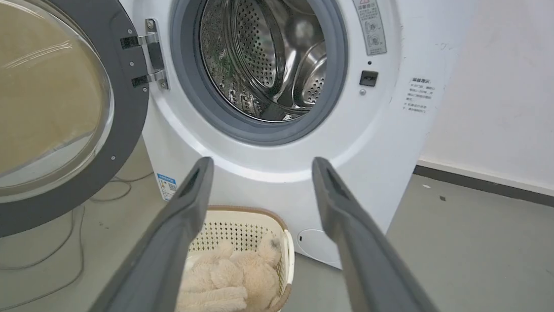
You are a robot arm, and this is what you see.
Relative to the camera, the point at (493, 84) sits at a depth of 28 inches.
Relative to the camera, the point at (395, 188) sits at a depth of 17 inches.
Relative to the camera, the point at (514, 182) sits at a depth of 33 inches.
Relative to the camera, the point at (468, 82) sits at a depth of 29 inches.
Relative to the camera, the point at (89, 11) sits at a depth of 14 inches.
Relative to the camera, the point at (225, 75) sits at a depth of 31 inches.
